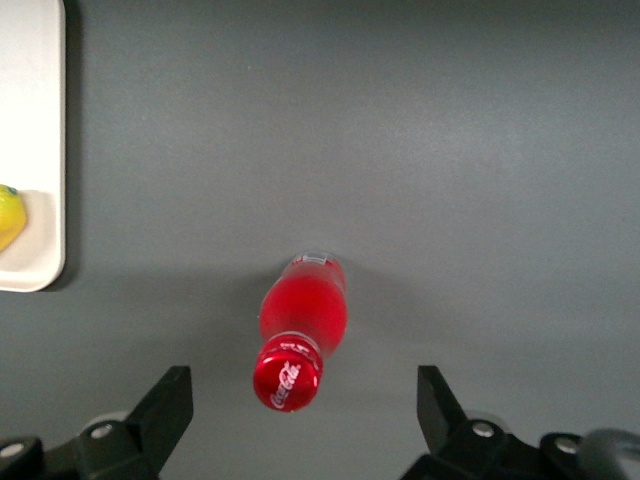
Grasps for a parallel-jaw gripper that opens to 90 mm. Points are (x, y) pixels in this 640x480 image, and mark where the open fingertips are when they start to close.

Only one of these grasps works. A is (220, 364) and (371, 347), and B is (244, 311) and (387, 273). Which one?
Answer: A

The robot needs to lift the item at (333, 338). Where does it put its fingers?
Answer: [[241, 313], [354, 365]]

